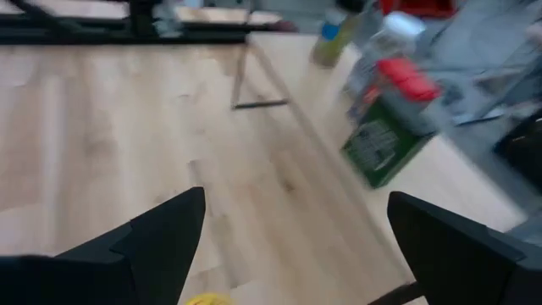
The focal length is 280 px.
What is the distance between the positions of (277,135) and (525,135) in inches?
93.96

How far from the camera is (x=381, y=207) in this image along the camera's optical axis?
27.0 centimetres

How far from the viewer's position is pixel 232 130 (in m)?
0.494

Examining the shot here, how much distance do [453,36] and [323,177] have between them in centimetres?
395.0

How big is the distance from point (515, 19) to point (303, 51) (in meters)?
3.822

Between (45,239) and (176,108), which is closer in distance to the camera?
(45,239)

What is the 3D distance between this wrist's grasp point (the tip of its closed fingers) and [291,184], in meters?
0.342

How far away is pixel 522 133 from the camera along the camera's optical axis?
203.4 cm

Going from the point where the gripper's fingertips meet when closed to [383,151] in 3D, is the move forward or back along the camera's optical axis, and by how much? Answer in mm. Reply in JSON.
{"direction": "forward", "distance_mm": 147}

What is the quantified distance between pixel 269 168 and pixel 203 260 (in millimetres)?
182

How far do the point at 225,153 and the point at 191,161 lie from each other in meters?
0.057

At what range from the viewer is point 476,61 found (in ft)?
10.557

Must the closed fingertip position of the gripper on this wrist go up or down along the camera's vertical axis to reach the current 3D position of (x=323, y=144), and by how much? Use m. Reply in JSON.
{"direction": "up", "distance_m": 0.030}

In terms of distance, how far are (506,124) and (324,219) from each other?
9.707ft

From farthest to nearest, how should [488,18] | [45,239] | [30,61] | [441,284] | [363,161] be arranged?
[488,18], [30,61], [45,239], [363,161], [441,284]

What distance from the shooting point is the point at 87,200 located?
34.9cm

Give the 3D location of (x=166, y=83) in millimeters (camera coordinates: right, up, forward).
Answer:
(-204, 138, 530)

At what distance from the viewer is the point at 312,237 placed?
39.7 cm

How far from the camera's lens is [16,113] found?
0.404 meters

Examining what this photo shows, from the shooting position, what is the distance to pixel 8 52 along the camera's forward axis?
1.565 feet

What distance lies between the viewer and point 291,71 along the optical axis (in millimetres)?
392

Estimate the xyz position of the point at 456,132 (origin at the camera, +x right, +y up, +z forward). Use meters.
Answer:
(1.480, 0.177, 2.173)

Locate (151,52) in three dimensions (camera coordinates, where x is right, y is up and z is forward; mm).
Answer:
(-257, 218, 579)

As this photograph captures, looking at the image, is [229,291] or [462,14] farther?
[462,14]

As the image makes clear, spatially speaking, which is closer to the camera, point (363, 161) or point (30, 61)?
point (363, 161)

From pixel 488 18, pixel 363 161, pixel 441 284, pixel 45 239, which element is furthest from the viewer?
pixel 488 18

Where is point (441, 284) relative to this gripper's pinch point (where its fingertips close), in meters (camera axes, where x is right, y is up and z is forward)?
(0.038, -0.019, -0.031)
